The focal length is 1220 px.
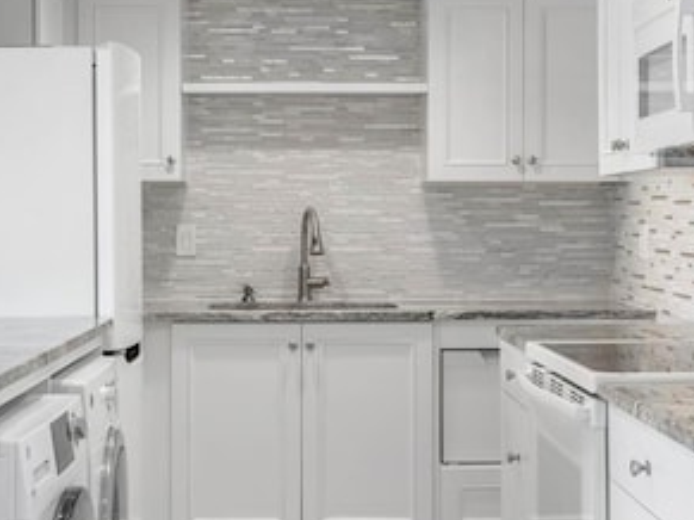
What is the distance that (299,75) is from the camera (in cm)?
496

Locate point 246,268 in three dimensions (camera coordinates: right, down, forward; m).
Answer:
(-0.41, 0.03, 4.99)

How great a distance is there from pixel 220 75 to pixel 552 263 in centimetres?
156

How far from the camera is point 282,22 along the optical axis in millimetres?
4951

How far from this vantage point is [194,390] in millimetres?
4464

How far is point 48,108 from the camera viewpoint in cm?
356

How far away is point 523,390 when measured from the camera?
3.51 m

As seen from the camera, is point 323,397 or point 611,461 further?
point 323,397

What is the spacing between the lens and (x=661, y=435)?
2.32 metres

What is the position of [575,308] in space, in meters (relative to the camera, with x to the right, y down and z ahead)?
(0.84, 0.18, 4.55)

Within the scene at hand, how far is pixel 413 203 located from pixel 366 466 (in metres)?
1.13

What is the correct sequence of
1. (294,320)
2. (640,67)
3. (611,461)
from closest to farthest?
(611,461) < (640,67) < (294,320)

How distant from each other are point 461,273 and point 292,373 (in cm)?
95

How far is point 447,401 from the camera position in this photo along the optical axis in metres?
4.49

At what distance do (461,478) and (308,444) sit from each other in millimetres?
569

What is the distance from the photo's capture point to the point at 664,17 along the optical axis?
2999 millimetres

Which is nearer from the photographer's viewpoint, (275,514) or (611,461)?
(611,461)

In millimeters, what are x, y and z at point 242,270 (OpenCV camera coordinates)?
(-429, 43, 4985)

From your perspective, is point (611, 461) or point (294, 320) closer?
point (611, 461)

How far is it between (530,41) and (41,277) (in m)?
2.16

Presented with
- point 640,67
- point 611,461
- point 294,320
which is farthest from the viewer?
point 294,320

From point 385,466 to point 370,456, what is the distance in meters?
0.06

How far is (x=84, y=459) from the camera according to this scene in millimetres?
2781
